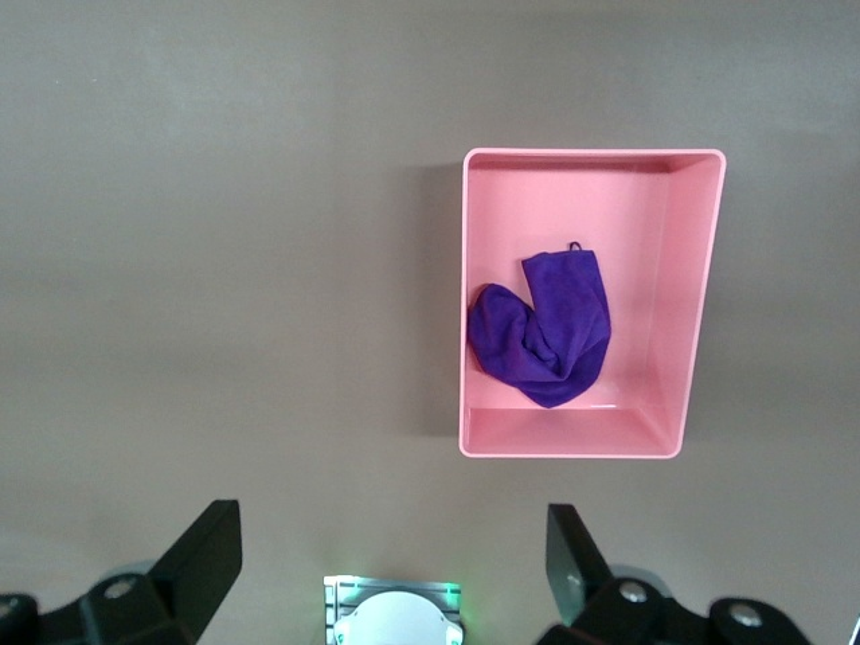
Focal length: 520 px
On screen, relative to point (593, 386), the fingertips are lower.
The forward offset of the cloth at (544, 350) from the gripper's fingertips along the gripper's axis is 42.4 centimeters.
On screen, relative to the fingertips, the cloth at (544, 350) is higher.
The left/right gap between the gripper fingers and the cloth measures 14.1 centimeters to the right.
